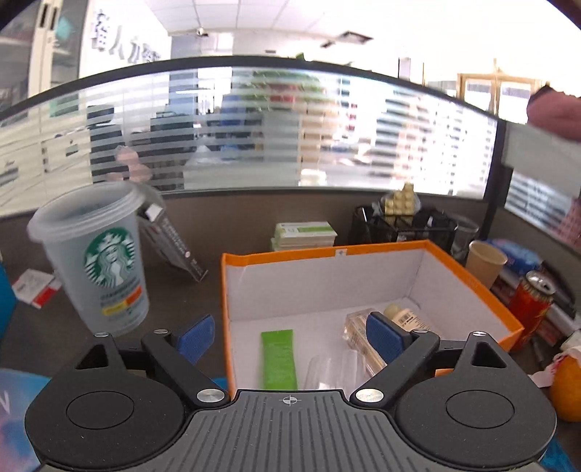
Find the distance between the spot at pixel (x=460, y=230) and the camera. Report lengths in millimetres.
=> Somewhere near 484 mm.
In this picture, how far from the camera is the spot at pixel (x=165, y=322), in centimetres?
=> Its depth is about 34.0 cm.
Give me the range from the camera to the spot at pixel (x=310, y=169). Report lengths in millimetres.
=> It's roughly 449 mm from the lens.
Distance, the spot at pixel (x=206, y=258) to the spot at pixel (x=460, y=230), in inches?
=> Around 19.9 in, point to point.
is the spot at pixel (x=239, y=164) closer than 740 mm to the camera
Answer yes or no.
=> Yes.
